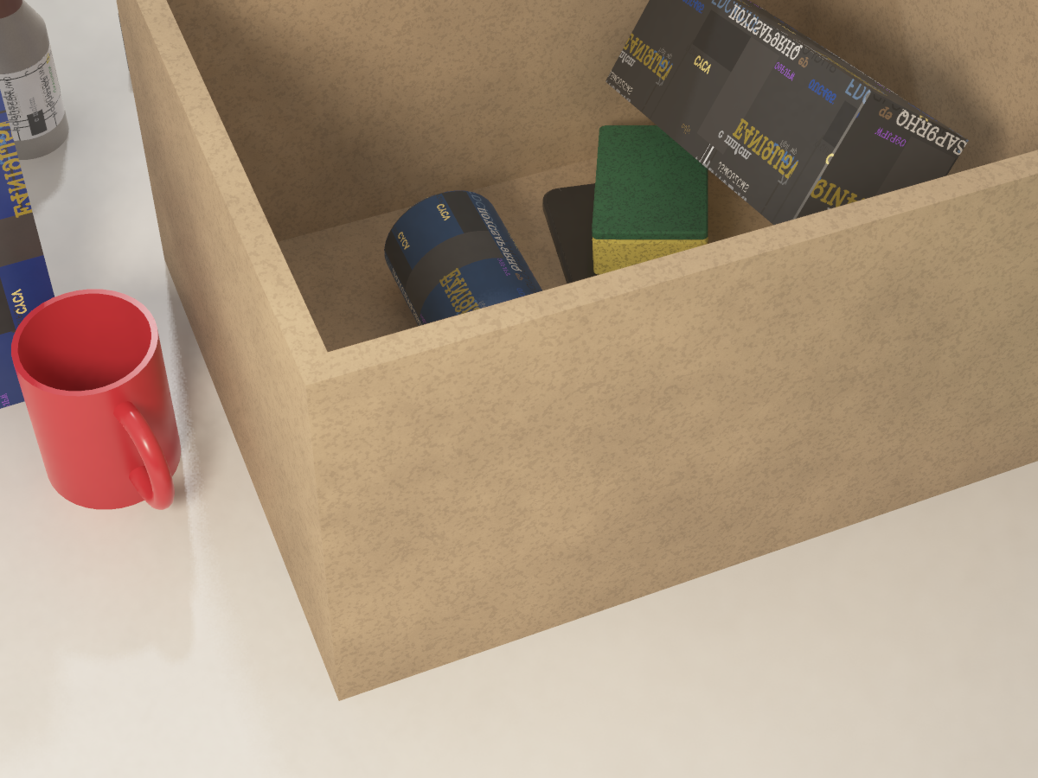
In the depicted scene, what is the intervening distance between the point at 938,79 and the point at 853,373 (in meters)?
0.219

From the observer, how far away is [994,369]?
78.2 cm

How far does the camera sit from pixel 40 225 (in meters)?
0.958

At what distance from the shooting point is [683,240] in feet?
2.957

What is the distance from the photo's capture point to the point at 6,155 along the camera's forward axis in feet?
2.485

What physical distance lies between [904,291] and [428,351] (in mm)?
216

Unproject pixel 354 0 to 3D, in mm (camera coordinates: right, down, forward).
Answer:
(-83, -195, 849)

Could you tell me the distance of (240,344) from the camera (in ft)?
2.421

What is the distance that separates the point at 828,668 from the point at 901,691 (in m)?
0.034

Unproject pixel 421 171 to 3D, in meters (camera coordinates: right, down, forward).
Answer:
(-0.055, -0.122, 0.955)

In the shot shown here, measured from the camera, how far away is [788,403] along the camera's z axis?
0.733 m

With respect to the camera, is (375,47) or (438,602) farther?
(375,47)

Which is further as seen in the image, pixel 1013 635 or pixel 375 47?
pixel 375 47

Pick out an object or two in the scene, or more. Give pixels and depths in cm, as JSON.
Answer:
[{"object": "sponge", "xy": [645, 198], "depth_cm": 91.8}, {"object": "box", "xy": [775, 109], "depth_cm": 79.9}]

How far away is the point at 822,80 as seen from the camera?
77.6 centimetres

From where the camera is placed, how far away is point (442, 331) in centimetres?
61.7

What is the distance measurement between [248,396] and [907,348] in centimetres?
29.2

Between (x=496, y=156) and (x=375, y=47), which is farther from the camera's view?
(x=496, y=156)
